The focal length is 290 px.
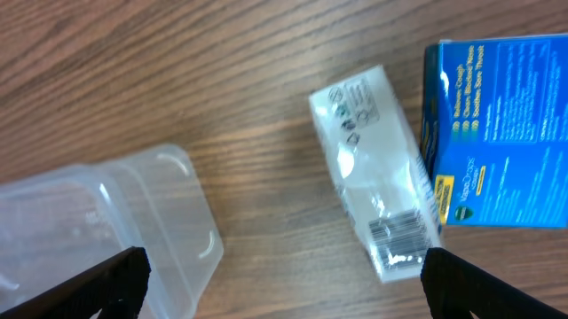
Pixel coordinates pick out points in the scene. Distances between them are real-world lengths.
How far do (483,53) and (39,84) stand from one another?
33.2 cm

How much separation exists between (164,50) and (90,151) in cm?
11.8

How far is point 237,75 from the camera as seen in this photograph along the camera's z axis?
212 mm

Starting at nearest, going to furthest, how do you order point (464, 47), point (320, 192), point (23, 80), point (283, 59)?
point (464, 47), point (283, 59), point (320, 192), point (23, 80)

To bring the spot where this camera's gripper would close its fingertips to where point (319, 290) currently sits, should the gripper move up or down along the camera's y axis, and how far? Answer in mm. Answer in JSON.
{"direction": "down", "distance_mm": 81}

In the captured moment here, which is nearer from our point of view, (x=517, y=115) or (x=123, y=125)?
(x=517, y=115)

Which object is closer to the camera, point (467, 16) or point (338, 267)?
point (467, 16)

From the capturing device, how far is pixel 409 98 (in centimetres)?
19.5

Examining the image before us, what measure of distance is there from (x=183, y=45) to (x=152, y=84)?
4.1 centimetres

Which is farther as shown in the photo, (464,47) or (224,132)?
(224,132)

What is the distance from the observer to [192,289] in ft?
0.68

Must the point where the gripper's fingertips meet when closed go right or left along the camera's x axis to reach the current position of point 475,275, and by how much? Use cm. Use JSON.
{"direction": "right", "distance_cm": 4.8}

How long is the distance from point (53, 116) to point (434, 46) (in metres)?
0.30

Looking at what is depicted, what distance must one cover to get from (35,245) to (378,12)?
1.288 feet

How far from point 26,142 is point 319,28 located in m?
0.28

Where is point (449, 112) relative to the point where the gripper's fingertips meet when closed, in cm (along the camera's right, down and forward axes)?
(9.6, -6.1, 6.8)

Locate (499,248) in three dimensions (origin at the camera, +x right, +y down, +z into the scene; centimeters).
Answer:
(16.2, 6.7, 21.2)

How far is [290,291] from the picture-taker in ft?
0.85

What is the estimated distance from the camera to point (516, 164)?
0.536ft

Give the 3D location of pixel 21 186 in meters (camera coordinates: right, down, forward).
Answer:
(-0.259, 0.028, 0.284)

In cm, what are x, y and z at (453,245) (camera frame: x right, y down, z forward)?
(13.2, 6.7, 21.8)

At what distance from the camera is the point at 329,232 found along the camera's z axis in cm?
23.5

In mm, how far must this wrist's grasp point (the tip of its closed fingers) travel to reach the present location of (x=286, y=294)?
189

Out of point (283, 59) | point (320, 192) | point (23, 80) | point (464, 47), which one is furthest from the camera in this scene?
point (23, 80)

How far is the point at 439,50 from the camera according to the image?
0.16 m

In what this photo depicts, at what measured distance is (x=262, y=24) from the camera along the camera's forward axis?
199 millimetres

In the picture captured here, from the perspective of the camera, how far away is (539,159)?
16.1 cm
